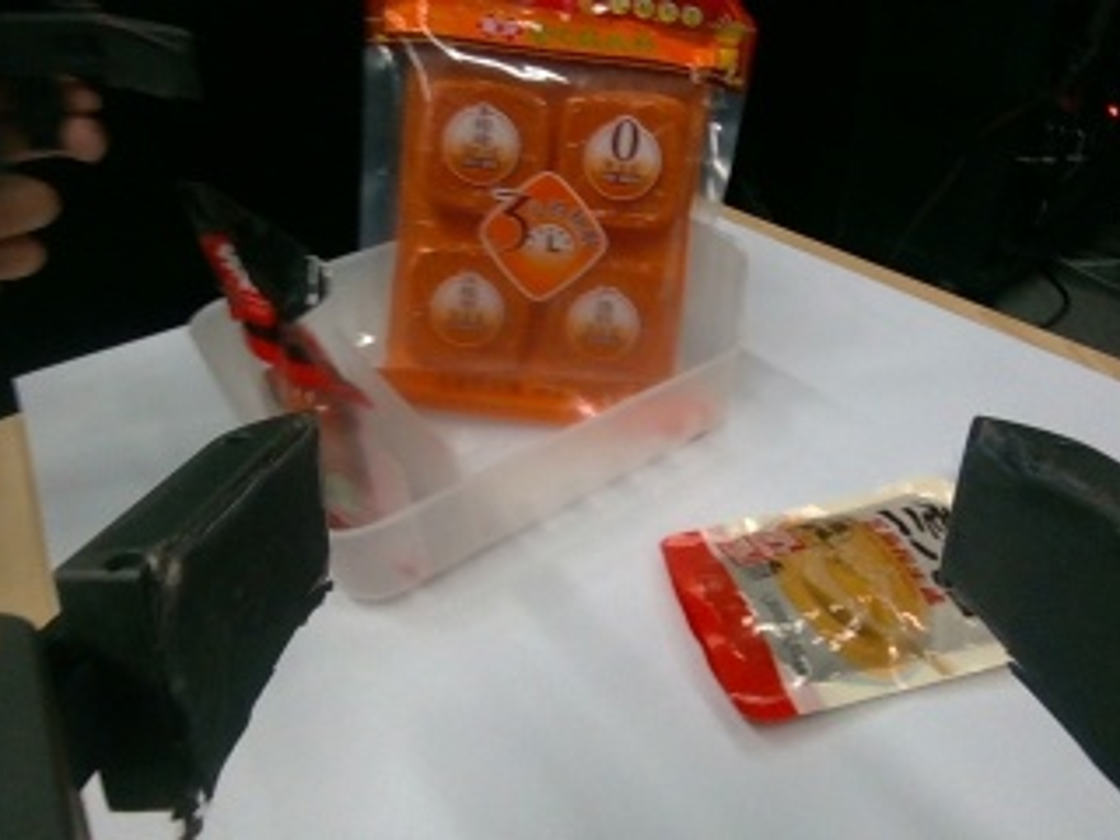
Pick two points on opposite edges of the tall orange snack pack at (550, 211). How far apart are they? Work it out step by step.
True size ≈ 17.0 cm
Edge pixels: (365, 211), (705, 211)
Size in the image = 705 - 365 = 340 px
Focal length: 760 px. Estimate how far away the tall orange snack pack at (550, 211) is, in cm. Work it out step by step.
Depth = focal length * true size / size in the image = 760 * 17.0 / 340 = 38.0 cm
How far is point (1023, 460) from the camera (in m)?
0.074
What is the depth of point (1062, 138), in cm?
160.8
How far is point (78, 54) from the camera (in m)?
0.273
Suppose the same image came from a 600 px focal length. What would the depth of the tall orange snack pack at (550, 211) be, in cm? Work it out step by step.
Depth = focal length * true size / size in the image = 600 * 17.0 / 340 = 30.0 cm
